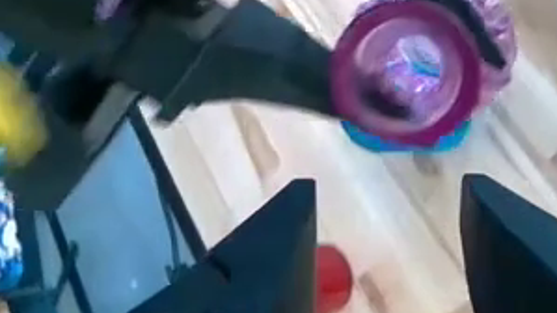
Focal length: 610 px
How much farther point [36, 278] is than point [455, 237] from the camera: 75 in.
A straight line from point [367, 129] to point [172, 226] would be 21 in long.
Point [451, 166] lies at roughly 18 in from the camera.
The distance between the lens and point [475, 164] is 17 in.
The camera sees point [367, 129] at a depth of 6 in.
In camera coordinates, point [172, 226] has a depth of 26 in.
